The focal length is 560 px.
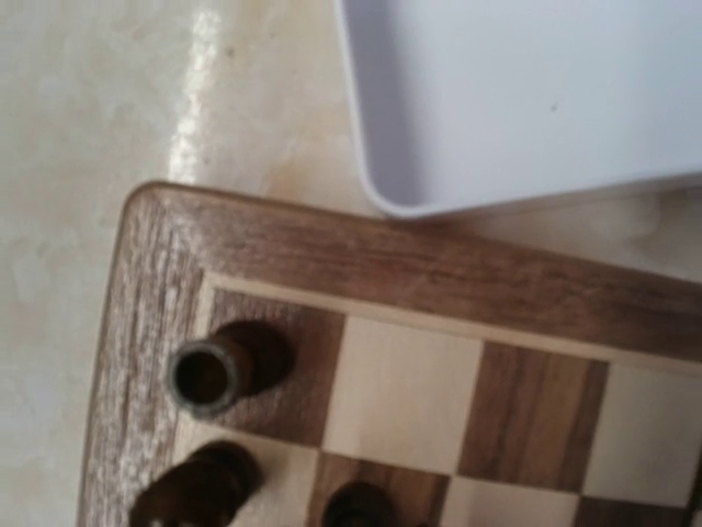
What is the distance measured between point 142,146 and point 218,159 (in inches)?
0.92

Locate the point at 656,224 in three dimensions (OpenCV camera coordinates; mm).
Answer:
(85, -11, 141)

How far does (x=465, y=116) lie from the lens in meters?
0.144

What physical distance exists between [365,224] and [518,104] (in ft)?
0.192

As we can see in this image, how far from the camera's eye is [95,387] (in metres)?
0.124

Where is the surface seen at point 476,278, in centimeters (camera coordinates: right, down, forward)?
(2.8, 0.3, 11.9)

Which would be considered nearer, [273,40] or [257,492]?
[257,492]

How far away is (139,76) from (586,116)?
0.126 m

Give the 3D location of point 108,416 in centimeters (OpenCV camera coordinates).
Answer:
(-5.6, 3.6, 12.4)

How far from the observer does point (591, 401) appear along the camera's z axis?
0.380 feet

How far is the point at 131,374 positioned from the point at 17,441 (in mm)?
62

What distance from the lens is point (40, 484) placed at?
0.489 ft

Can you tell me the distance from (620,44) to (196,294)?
132 mm

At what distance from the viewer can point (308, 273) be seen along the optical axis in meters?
0.121

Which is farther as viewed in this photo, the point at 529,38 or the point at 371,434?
the point at 529,38

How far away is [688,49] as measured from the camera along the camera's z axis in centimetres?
14.1

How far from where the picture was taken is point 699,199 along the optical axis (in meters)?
0.140

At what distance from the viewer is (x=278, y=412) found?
0.121m

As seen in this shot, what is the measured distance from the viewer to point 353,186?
5.75 inches

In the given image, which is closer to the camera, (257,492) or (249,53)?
(257,492)

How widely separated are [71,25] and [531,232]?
14.8cm
